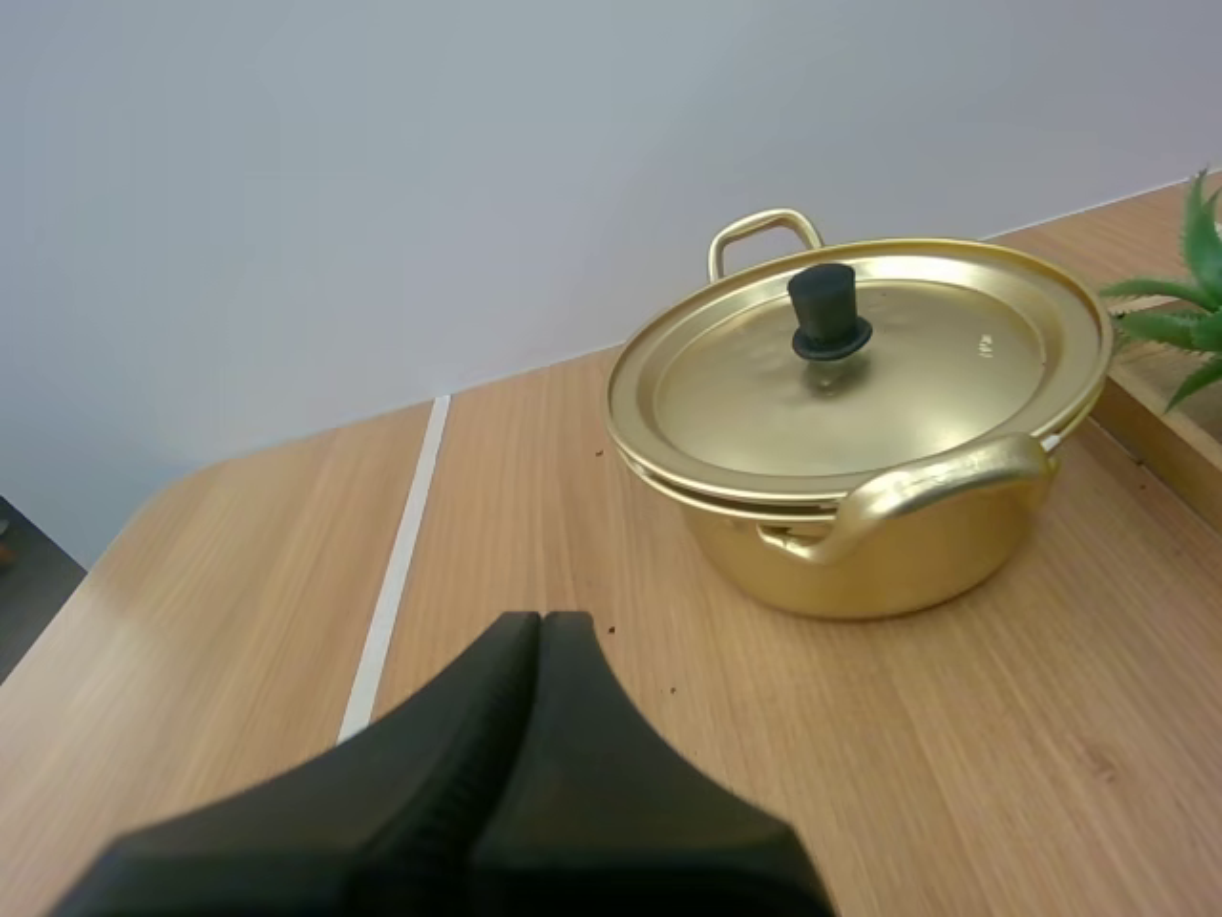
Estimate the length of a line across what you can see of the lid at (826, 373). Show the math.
Actual size ≈ 16.4 cm
Edges: (615, 438), (1091, 294)
Size in the image = sqrt((1091 - 615)^2 + (438 - 294)^2) = 497 px
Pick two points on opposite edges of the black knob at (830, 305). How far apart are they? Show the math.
Actual size ≈ 3.2 cm
Edges: (827, 264), (834, 359)
Size in the image = sqrt((834 - 827)^2 + (359 - 264)^2) = 95 px
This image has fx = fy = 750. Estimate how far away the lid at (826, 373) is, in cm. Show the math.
Distance = focal length * actual size / size in the image = 750 * 16.4 / 497 = 24.7 cm
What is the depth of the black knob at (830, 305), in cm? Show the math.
Distance = focal length * actual size / size in the image = 750 * 3.2 / 95 = 25.3 cm
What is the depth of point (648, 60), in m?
0.382
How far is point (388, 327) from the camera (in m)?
0.462
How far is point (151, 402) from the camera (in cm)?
48.1
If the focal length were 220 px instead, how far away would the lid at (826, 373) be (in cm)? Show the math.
Distance = focal length * actual size / size in the image = 220 * 16.4 / 497 = 7.3 cm
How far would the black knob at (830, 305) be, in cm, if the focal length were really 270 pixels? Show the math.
Distance = focal length * actual size / size in the image = 270 * 3.2 / 95 = 9.1 cm
